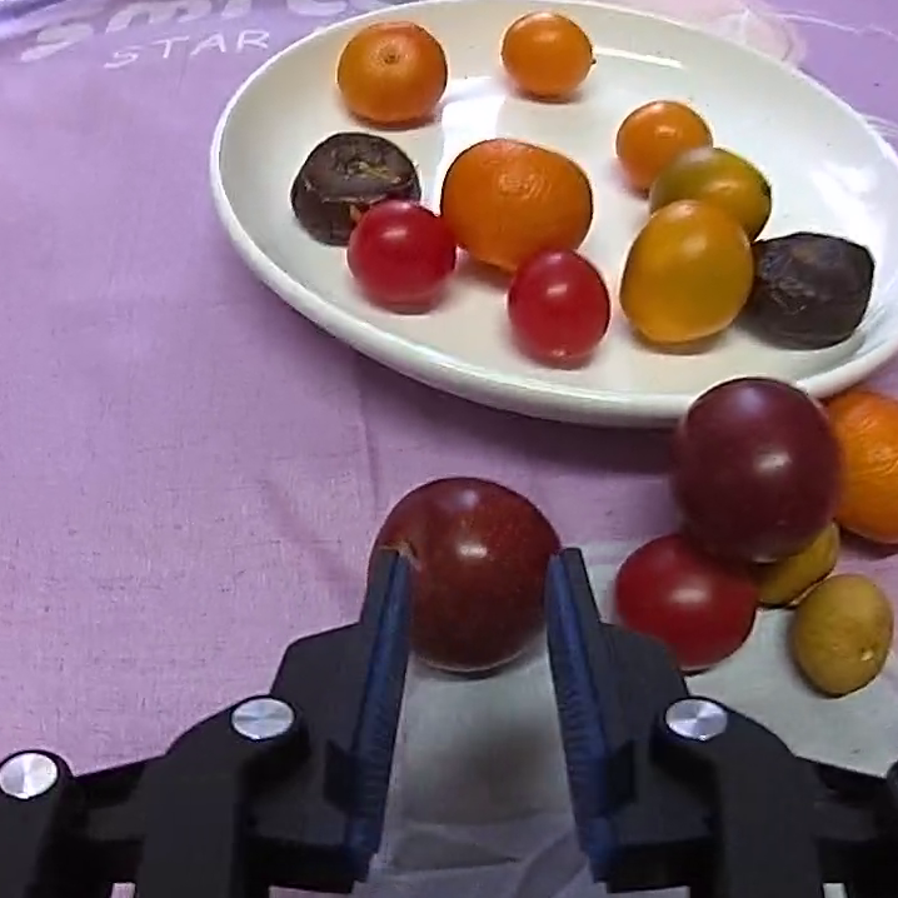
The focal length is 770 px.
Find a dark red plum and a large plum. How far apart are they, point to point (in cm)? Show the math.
Dark red plum: at (472, 564), depth ≈ 14.5 cm
Large plum: at (757, 470), depth ≈ 14.0 cm
Offset across the image ≈ 5.8 cm
Depth offset = 14.5 - 14.0 = 0.5 cm
Distance = sqrt(offset across the image^2 + depth offset^2) = sqrt(5.8^2 + 0.5^2) = 5.8 cm
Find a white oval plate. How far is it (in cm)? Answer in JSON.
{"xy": [851, 151], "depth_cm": 27.9}
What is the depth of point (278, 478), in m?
0.194
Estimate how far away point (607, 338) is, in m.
0.222
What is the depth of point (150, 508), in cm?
18.5
